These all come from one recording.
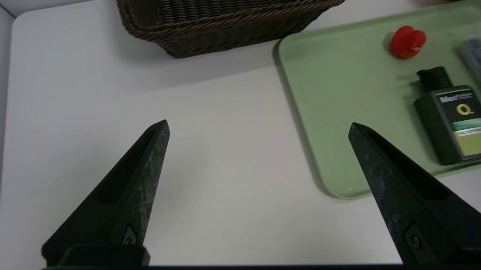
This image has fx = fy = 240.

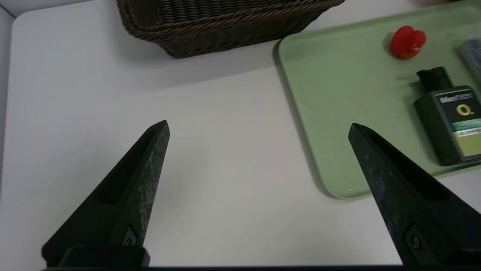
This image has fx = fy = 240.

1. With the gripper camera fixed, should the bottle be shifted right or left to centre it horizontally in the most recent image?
Left
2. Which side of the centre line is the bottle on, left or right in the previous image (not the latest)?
Right
